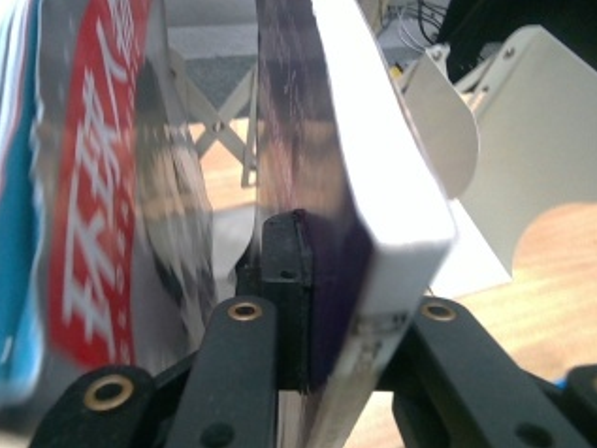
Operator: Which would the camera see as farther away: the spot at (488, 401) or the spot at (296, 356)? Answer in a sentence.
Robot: It would be the spot at (296, 356).
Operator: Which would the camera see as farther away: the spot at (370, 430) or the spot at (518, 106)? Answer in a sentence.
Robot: It would be the spot at (518, 106).
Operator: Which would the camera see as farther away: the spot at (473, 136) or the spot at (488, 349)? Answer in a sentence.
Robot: It would be the spot at (473, 136).
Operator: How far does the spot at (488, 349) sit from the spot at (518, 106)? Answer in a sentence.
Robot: It comes to 13.8 in.
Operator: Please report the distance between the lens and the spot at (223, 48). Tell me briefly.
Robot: Roughly 60.6 in.
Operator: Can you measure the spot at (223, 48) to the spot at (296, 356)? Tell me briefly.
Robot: About 64.7 in, straight-line.
